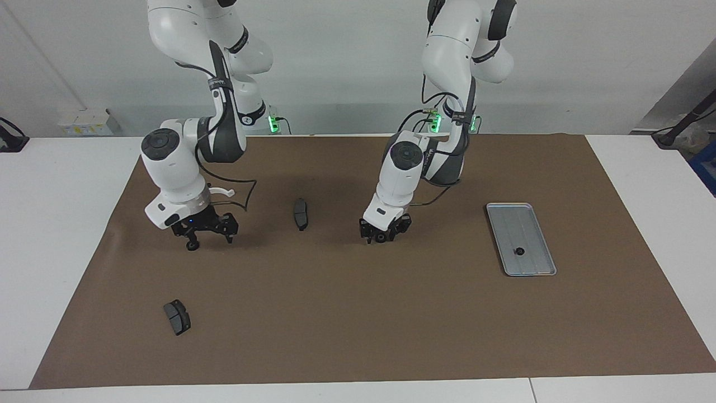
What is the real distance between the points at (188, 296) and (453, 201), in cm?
80.4
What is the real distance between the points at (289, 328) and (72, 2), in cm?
162.1
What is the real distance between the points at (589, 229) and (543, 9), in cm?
107.6
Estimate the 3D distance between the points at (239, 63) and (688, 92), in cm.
272.6
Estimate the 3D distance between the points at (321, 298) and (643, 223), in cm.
99.7
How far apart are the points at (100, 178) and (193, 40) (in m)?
0.68
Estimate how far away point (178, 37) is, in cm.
69.4
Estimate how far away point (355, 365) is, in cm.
79.7
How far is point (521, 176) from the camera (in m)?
1.14
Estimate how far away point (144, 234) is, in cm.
99.0
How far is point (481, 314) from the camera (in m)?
0.88
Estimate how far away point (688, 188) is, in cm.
114.5
